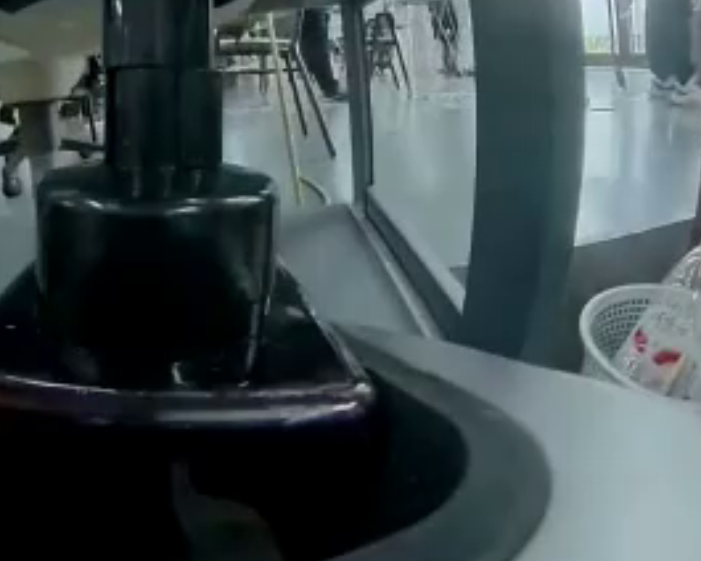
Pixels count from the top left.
Q: Straight-line distance, the spot at (133, 152) to the spot at (371, 138)? (Unit: mm)
A: 452
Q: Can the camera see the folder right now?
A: No
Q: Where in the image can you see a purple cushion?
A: Not in the image
